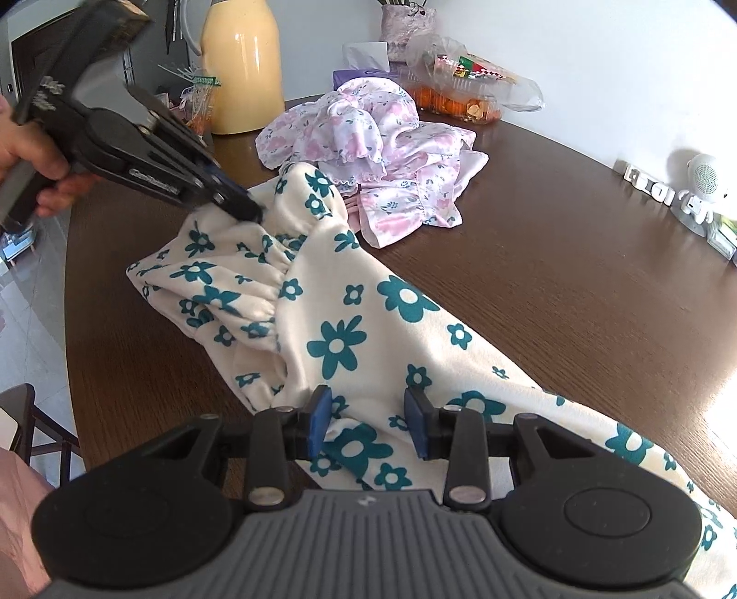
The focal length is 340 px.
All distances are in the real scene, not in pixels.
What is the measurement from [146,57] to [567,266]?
3088 millimetres

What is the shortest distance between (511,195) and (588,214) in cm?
10.0

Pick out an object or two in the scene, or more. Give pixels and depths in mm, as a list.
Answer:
- vase (406, 27): 550 mm
- pale yellow jug (242, 69): 418 mm
- pink-and-white floral garment (368, 147): 272 mm

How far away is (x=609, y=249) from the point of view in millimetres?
287

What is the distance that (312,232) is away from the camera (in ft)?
0.703

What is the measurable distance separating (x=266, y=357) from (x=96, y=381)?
5.09 inches

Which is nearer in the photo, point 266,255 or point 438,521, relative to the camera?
point 438,521

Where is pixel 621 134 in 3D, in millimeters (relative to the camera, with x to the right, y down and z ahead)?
(456, -323, 435)

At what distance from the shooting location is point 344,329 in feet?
0.598

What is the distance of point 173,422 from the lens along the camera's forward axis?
0.532 ft

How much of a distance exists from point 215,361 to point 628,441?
22.7 centimetres

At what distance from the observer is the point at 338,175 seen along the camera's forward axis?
284 mm

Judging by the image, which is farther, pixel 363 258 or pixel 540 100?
pixel 540 100

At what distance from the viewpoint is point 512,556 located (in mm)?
41

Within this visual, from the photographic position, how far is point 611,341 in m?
0.205

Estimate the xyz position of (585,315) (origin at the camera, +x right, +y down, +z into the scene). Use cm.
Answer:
(16.2, 0.2, 22.2)

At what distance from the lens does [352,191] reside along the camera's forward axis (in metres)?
0.281

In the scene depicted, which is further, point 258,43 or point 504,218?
point 258,43
